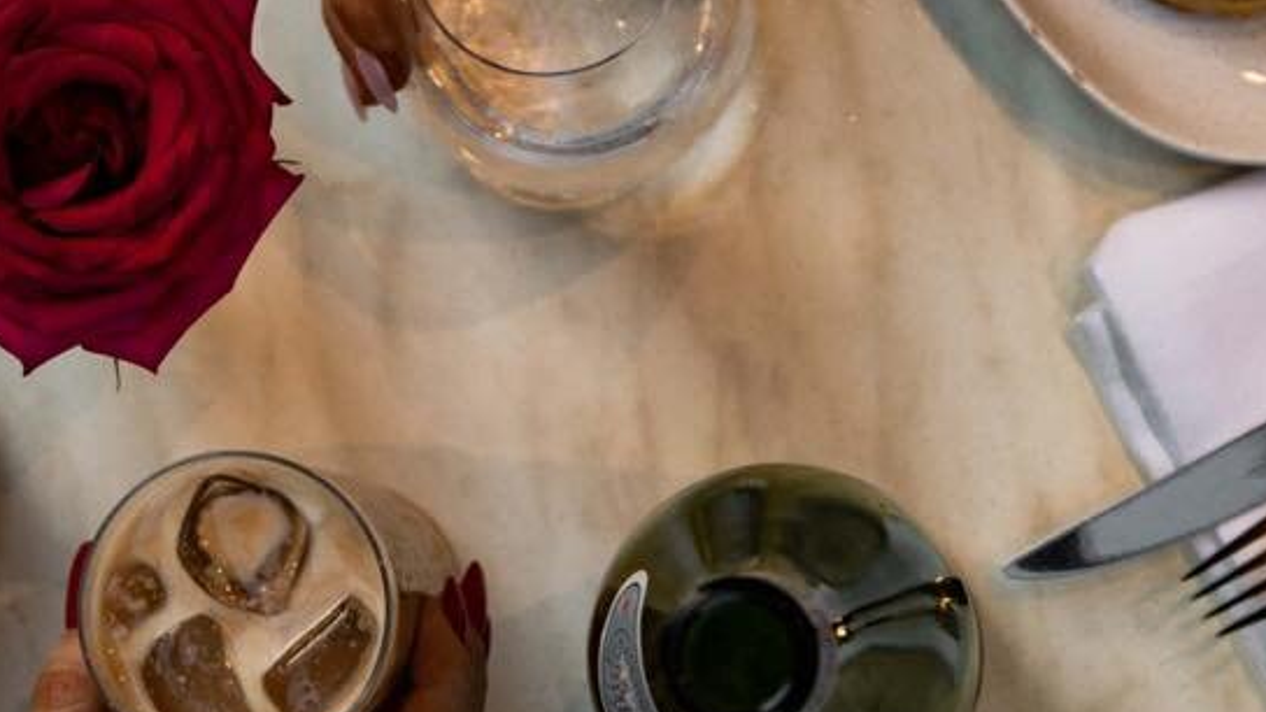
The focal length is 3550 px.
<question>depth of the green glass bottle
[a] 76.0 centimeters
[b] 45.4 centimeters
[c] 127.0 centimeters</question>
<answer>[a]</answer>
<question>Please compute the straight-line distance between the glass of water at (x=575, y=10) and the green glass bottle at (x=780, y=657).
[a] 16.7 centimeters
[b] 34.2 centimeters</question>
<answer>[a]</answer>
